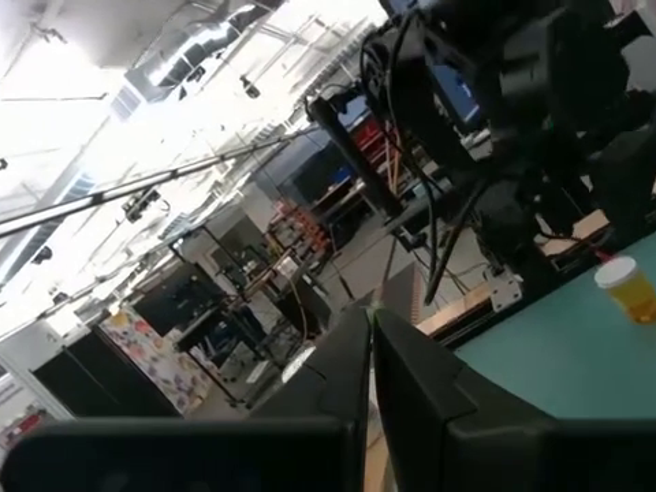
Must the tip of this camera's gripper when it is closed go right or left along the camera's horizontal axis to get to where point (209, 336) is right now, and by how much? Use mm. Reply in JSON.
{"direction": "left", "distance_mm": 1066}

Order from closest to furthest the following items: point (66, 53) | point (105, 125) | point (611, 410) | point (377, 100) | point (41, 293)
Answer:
point (611, 410)
point (377, 100)
point (66, 53)
point (105, 125)
point (41, 293)

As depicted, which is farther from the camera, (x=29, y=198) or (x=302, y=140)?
(x=302, y=140)

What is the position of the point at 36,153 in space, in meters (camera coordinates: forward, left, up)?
(3.488, 2.310, 0.730)

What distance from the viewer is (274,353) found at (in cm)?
393.9

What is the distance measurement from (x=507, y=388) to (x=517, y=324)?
132 mm

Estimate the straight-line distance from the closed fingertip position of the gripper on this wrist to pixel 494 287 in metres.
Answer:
0.706

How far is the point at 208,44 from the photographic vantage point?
11.972 feet

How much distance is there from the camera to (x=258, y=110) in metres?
4.543

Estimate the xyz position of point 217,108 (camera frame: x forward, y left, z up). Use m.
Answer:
(4.484, 1.114, 1.388)

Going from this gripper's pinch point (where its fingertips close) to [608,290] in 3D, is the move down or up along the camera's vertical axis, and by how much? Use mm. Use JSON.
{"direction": "down", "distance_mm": 29}

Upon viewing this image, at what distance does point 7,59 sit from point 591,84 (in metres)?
3.336

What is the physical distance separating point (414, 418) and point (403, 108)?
1.921 feet

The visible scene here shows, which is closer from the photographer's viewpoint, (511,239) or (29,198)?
(511,239)

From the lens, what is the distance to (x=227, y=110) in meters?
4.498

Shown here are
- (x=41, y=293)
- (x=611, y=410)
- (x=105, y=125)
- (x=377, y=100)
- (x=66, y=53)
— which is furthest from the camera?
(x=41, y=293)

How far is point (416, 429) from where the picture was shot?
6.8 cm

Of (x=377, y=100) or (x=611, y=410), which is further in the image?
(x=377, y=100)

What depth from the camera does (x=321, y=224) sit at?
4544 mm

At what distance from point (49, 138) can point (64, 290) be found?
1600 mm

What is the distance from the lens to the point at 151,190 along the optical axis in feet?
14.530

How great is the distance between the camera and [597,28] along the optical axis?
307 mm

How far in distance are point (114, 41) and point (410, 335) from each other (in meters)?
3.835

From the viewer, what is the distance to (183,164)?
4.453 meters

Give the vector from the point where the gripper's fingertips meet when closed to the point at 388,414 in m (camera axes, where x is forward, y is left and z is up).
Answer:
(-0.025, -0.001, -0.012)

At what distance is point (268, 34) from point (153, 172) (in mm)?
1807

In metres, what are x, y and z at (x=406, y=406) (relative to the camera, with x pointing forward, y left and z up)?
(0.074, -0.013, -0.027)
